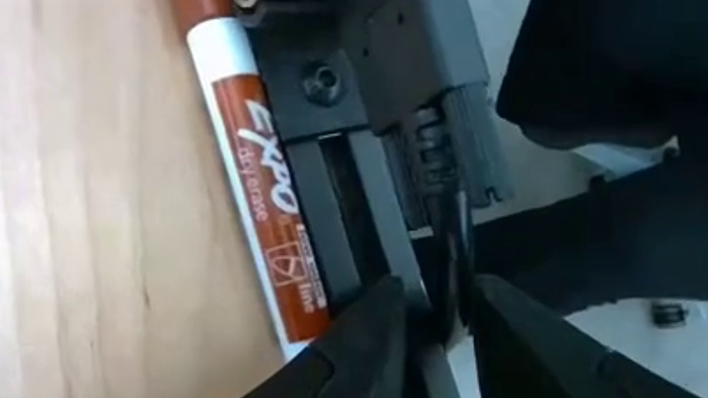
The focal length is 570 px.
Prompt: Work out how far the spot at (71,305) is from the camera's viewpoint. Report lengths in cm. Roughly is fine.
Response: 10 centimetres

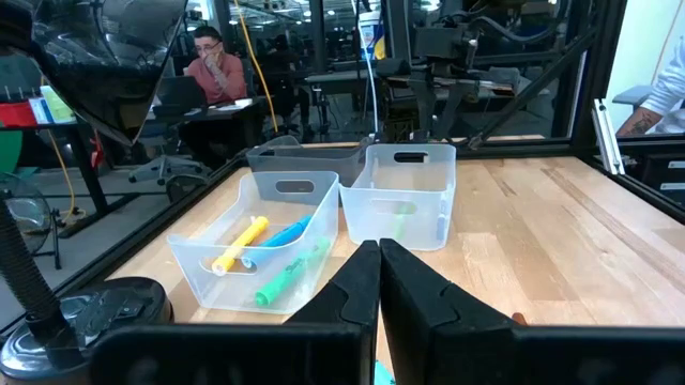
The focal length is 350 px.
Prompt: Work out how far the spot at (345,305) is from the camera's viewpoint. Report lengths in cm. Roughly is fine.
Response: 6 centimetres

